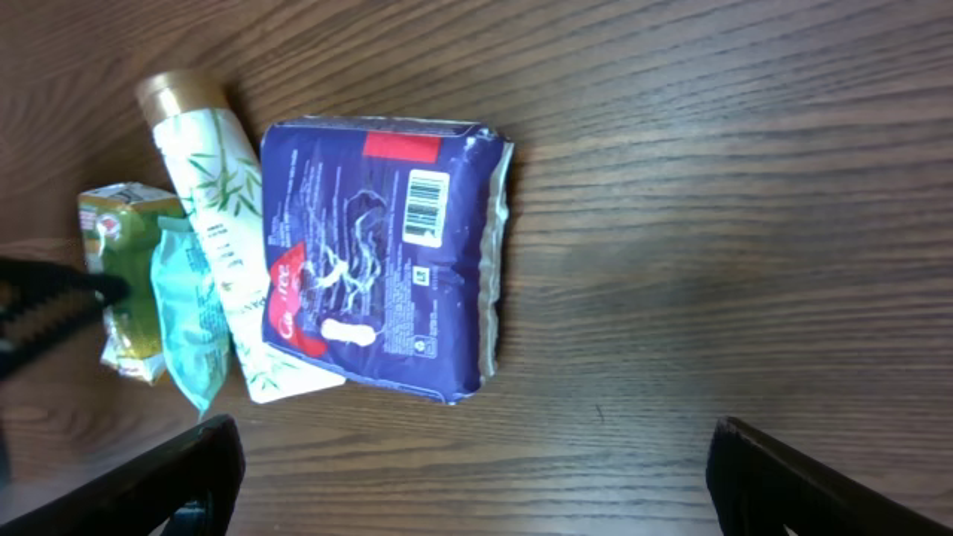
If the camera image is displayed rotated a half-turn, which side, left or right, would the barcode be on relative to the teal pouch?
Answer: Left.
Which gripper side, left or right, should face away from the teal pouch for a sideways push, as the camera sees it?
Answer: Right.
